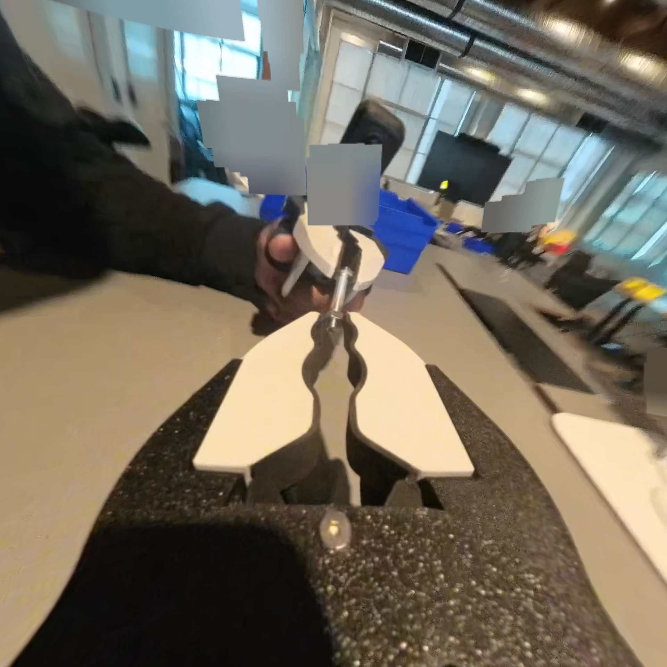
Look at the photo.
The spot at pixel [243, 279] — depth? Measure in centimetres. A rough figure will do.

30

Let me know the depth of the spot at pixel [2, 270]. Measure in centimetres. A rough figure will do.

25

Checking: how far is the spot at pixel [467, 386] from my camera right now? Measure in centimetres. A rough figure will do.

30

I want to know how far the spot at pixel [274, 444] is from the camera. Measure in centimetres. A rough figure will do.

7

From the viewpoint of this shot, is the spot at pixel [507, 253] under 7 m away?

Yes.

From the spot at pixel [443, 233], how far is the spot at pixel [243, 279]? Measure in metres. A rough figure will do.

3.83

